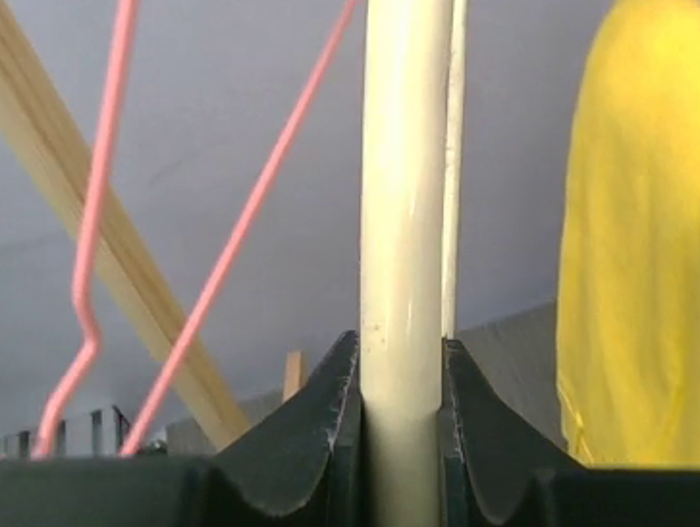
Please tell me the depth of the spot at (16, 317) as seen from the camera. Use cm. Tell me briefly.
About 54.1 centimetres.
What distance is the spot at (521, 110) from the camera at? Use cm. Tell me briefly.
Depth: 50.2 centimetres.
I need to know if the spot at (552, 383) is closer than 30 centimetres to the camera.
no
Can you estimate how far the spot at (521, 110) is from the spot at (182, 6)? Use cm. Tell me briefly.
22.7 centimetres
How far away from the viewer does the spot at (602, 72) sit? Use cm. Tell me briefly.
Its depth is about 31.8 centimetres.
